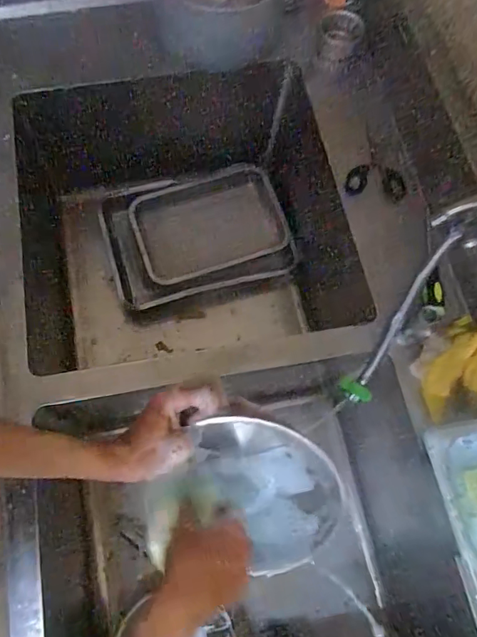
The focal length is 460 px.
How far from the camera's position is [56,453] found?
1.291ft

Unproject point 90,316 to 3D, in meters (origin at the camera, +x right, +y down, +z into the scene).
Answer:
(-0.319, -0.004, 0.942)

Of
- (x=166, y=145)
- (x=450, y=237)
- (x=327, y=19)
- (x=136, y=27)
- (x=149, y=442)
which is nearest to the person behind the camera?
(x=149, y=442)

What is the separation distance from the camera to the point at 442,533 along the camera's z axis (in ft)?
2.393

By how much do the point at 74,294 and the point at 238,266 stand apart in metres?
0.349

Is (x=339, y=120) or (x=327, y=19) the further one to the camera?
(x=339, y=120)

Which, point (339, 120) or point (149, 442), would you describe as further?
point (339, 120)

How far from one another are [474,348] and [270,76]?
582mm

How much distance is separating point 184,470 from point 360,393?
28.4 centimetres

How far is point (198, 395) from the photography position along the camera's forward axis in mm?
419

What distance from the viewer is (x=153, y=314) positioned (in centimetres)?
97.4

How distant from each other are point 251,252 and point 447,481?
0.596 m

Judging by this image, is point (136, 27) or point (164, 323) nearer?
point (136, 27)

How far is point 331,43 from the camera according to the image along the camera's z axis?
2.858ft

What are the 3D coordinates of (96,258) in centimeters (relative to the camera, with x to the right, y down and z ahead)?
(-32.0, -13.1, 98.3)

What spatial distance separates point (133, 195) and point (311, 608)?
0.870m

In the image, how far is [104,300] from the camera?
95.9cm

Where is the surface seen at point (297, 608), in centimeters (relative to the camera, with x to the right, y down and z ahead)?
(9.3, 49.5, 80.3)

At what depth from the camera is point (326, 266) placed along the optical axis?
0.971 metres

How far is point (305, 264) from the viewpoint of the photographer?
979 mm

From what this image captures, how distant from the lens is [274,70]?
2.787 ft

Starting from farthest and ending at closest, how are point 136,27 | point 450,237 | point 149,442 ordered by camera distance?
point 136,27 → point 450,237 → point 149,442

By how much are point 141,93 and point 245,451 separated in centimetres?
65.5
